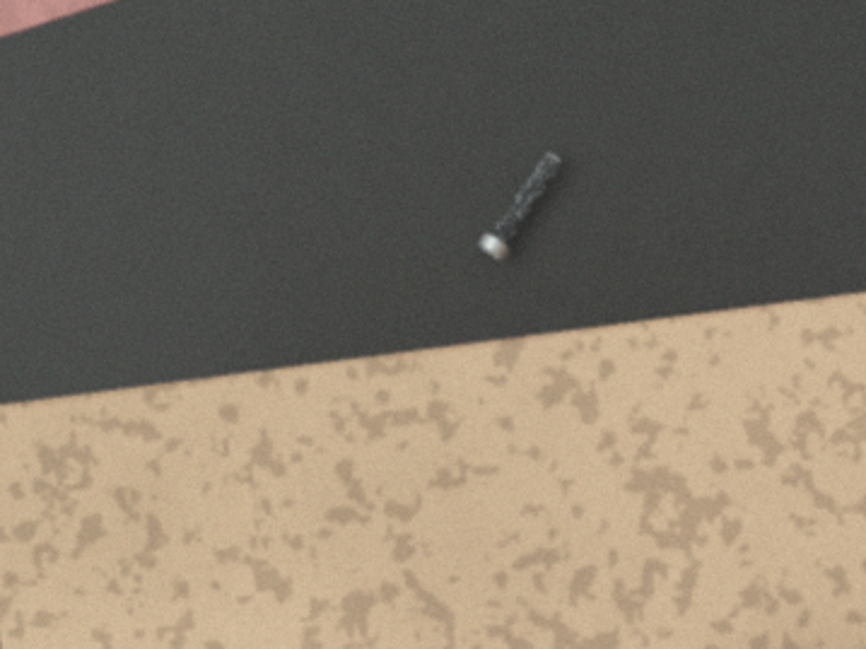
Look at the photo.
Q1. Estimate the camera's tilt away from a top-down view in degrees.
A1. approx. 7°

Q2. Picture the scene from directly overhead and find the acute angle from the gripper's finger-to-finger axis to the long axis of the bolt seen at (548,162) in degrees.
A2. approx. 57°

